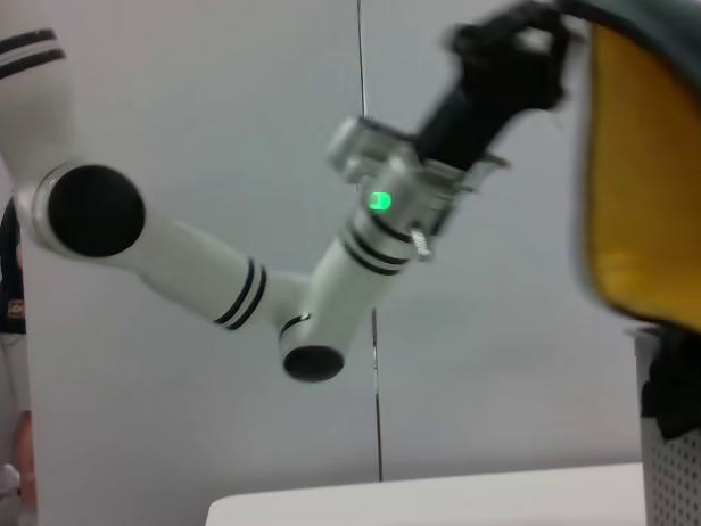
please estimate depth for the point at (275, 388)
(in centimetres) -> 85.9 centimetres
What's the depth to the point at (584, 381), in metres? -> 0.898 metres
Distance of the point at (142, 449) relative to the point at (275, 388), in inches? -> 6.9 inches
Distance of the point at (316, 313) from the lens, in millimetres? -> 562 millimetres
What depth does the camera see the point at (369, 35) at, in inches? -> 33.3 inches
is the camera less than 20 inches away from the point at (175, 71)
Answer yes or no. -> no
